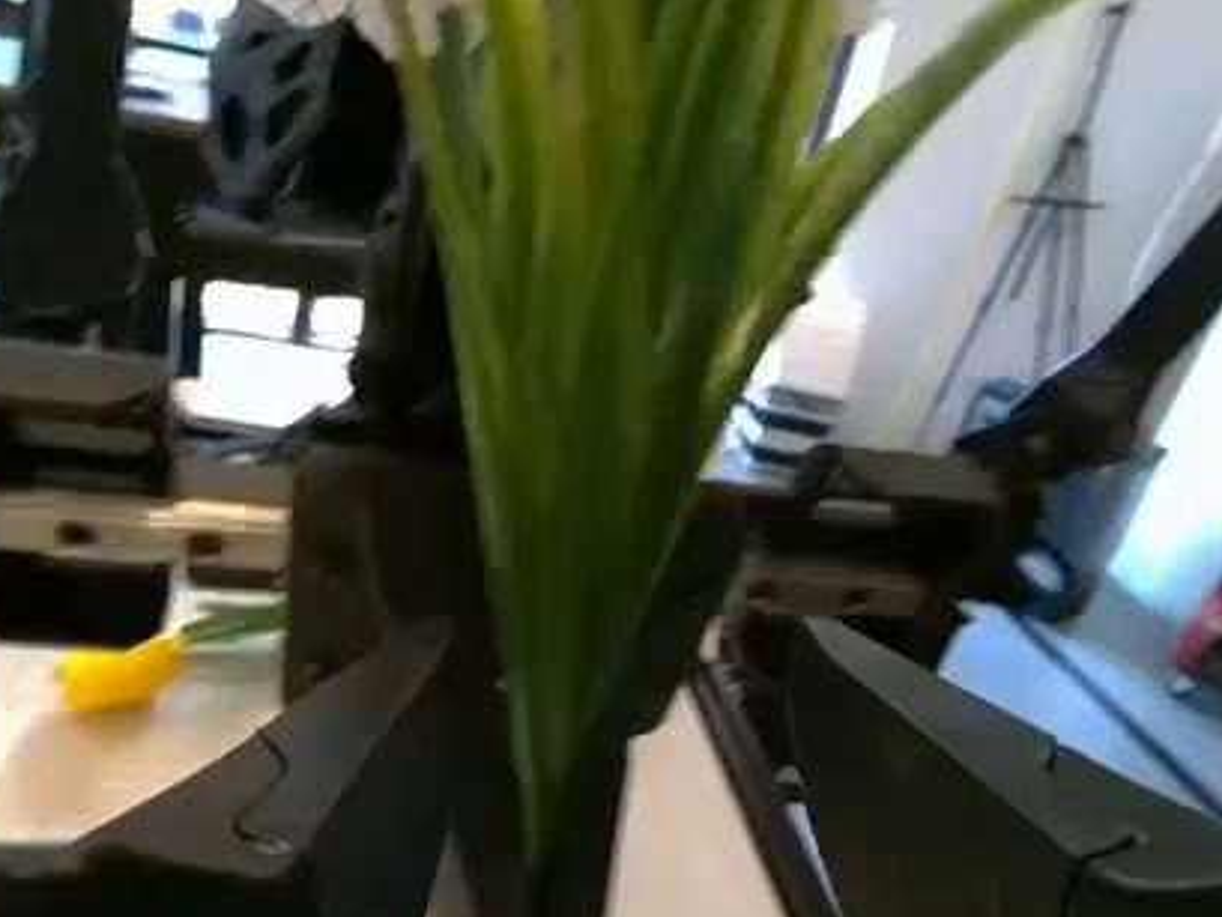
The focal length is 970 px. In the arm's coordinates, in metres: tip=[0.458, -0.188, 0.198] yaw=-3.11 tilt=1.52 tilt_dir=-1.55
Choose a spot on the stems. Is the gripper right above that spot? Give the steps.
Stems: at (563, 548)
Going straight down, the gripper lands at: (575, 832)
Offset right in the image ~ -0.009 m
Offset up in the image ~ 0.014 m
Image right, in the arm's axes = (cos(yaw), sin(yaw)) = (cos(-3.11), sin(-3.11)) = (-1.000, -0.032)
Image up, in the arm's axes = (-sin(yaw), cos(yaw)) = (0.032, -1.000)
Move = offset right * image right + offset up * image up = -0.009 * (-1.000, -0.032) + 0.014 * (0.032, -1.000) = (0.009, -0.014) m
New position = tip + move = (0.458, -0.188) + (0.009, -0.014) = (0.467, -0.202) m
Distance to move = sqrt(0.009**2 + (-0.014)**2) = 0.017 m
Lined up (within 0.02 m)? 0.017 < 0.02, so yes
